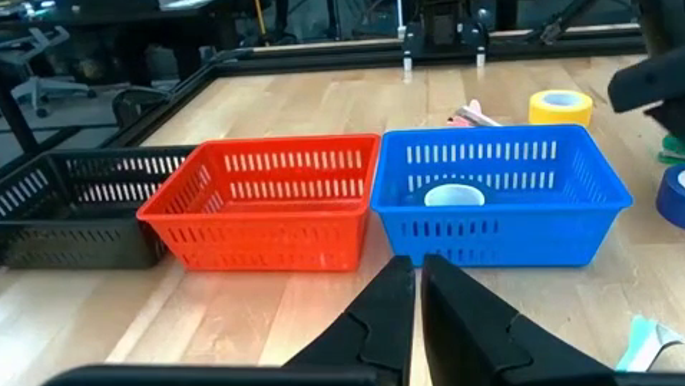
depth to the point at (161, 330) = 11.7 in
the point at (29, 42) camera range = 132.5 in
the point at (508, 177) depth (from camera) = 14.6 in
